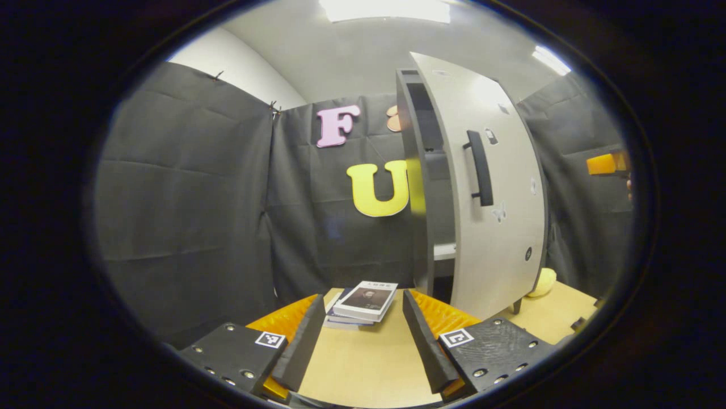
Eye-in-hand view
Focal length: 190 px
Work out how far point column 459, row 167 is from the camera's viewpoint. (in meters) About 0.243 m.
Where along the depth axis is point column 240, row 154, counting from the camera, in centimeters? Roughly 79.5 cm from the viewpoint.
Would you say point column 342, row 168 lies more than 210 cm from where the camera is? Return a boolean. False
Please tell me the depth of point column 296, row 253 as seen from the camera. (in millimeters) Roughly 977 mm from the viewpoint.
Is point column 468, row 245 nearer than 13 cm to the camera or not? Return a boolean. False
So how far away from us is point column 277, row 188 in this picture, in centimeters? Approximately 98.7 cm.
